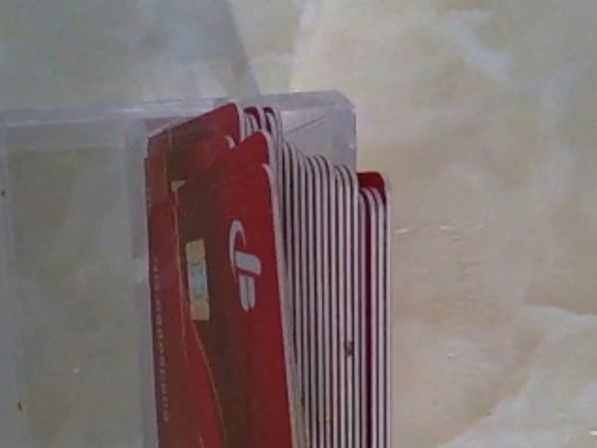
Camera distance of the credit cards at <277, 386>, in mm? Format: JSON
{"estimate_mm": 87}

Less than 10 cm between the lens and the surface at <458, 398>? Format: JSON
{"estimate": false}

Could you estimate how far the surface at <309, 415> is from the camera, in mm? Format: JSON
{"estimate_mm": 89}

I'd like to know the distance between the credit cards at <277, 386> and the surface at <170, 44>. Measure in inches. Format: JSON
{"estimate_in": 4.3}

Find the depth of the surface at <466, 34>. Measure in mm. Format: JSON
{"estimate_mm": 166}

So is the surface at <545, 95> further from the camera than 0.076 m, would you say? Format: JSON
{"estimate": true}

